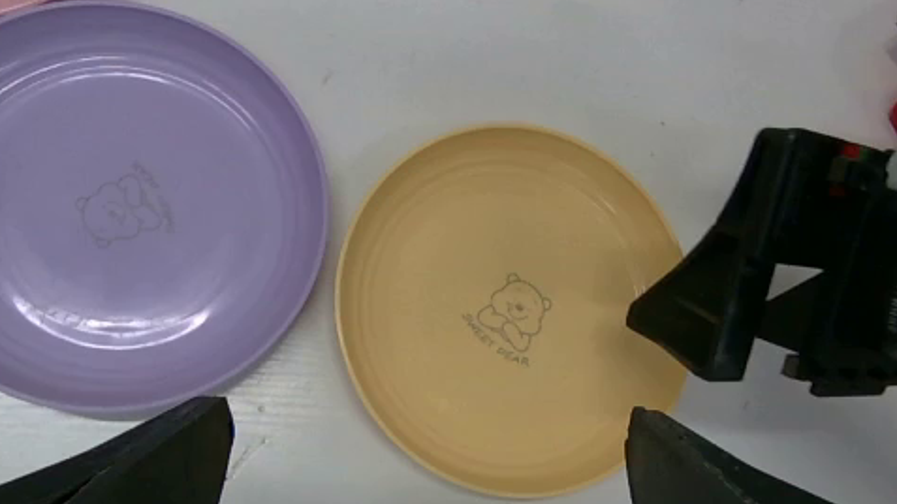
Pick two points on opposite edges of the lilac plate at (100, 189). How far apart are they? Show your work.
Physical span ~ 19.5 cm
Edges: (46, 402), (150, 8)
Apparent span = sqrt((150 - 46)**2 + (402 - 8)**2) = 407 px
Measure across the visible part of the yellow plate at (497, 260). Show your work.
Physical span ~ 19.8 cm
Edges: (503, 126), (515, 496)
Apparent span = sqrt((515 - 503)**2 + (496 - 126)**2) = 370 px
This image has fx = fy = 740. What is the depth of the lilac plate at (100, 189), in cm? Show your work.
Depth = focal length * physical span / apparent span = 740 * 19.5 / 407 = 35.5 cm
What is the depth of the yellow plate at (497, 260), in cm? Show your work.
Depth = focal length * physical span / apparent span = 740 * 19.8 / 370 = 39.6 cm
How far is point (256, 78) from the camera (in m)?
0.37
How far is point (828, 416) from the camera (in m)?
0.45
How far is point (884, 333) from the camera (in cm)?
26.9
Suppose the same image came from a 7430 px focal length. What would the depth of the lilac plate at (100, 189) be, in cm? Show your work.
Depth = focal length * physical span / apparent span = 7430 * 19.5 / 407 = 356.0 cm
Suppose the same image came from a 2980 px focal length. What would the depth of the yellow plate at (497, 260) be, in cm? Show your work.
Depth = focal length * physical span / apparent span = 2980 * 19.8 / 370 = 159.5 cm
